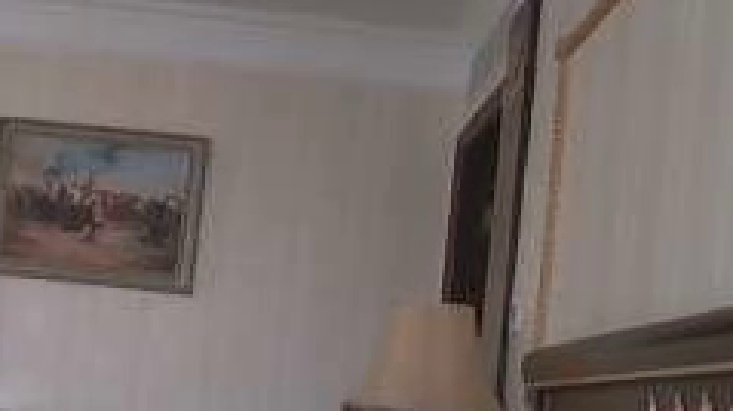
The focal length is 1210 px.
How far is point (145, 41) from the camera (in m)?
4.496
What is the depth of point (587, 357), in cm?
223.6
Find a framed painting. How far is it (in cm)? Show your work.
Pixel: (99, 203)
Opposite edges: (87, 280), (104, 128)
Span in the image = sqrt((104 - 87)**2 + (280 - 128)**2) = 153 px
Physical span ~ 57.0 cm
Depth = focal length * physical span / span in the image = 1210 * 57.0 / 153 = 450.8 cm
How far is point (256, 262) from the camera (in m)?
4.409
